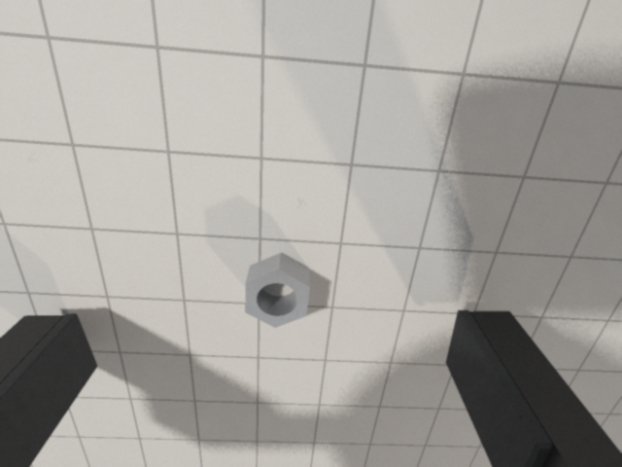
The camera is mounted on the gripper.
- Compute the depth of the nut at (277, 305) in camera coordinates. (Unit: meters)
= 0.076
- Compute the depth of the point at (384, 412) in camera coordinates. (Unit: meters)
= 0.098
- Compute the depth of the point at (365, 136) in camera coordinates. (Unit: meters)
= 0.063
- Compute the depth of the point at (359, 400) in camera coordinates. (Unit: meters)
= 0.096
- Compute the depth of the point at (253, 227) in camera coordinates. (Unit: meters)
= 0.071
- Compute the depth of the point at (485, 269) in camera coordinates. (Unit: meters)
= 0.077
